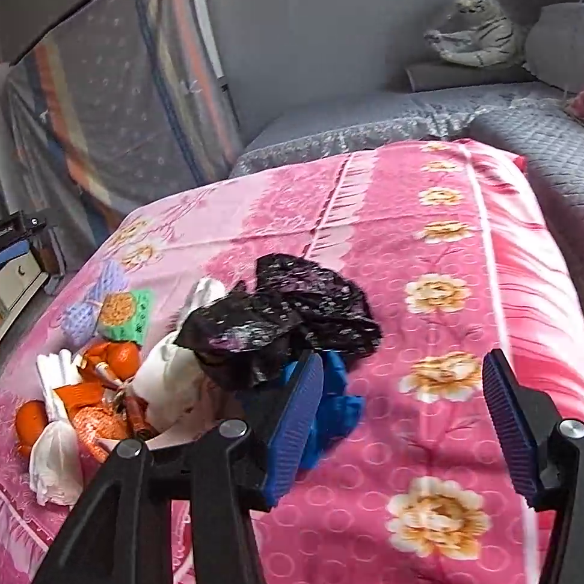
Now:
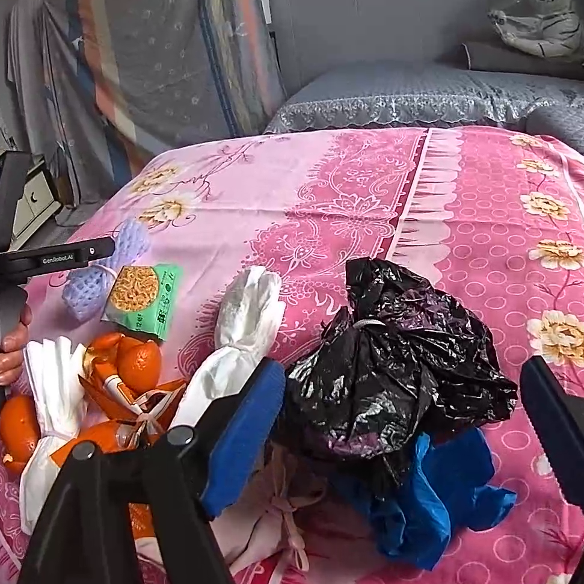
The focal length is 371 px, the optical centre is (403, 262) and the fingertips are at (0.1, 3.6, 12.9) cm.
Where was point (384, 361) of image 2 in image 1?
[260, 307]
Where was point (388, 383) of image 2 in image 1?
[259, 317]
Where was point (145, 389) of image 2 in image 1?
[128, 376]
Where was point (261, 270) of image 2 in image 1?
[208, 281]
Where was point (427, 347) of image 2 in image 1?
[303, 303]
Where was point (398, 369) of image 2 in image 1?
[271, 311]
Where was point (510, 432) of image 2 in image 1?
[381, 365]
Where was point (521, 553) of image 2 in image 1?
[387, 456]
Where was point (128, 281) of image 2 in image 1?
[111, 304]
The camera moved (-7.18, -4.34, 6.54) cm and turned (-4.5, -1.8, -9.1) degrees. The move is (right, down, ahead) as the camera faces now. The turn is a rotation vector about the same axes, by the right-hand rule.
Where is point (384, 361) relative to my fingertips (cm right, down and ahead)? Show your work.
In image 1: (260, 307)
Lens distortion: too large to triangulate
Depth: about 14.4 cm
Right of the camera = (x - centre x) * depth / focal length = (384 - 403) * 14.4 / 371 = -0.7 cm
Down from the camera = (y - centre y) * depth / focal length = (361 - 262) * 14.4 / 371 = 3.8 cm
Offset = (right, down, depth) - fingertips = (-0.7, 3.8, 14.4) - (0.1, 3.6, 12.9) = (-0.8, 0.2, 1.5) cm
Would closing now pinch that exact spot? maybe
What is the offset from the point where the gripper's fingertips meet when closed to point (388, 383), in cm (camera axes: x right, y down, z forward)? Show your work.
In image 1: (259, 317)
Lens distortion: too large to triangulate
Depth: about 13.3 cm
Right of the camera: about -0.6 cm
Down from the camera: about 4.5 cm
Offset = (right, down, depth) - fingertips = (-0.6, 4.5, 13.3) - (0.1, 3.6, 12.9) = (-0.7, 0.9, 0.4) cm
Would closing now pinch that exact spot? yes
